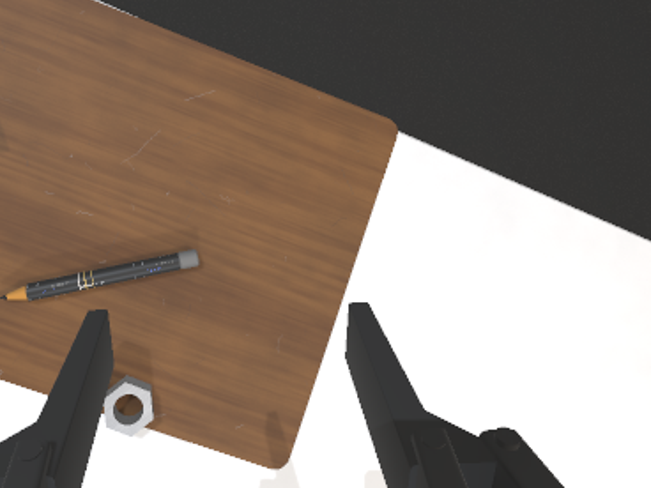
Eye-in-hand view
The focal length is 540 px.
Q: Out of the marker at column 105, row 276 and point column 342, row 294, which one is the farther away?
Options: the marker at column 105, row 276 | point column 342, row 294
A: point column 342, row 294
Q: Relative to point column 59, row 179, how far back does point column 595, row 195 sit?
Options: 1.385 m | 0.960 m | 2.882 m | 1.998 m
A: 0.960 m
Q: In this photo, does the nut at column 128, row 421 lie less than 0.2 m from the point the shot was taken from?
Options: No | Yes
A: No
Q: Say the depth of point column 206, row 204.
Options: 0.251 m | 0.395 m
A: 0.395 m
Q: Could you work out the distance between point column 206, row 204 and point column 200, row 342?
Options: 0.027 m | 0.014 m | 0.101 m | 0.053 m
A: 0.101 m
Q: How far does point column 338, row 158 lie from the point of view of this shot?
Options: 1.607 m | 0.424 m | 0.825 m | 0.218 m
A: 0.424 m
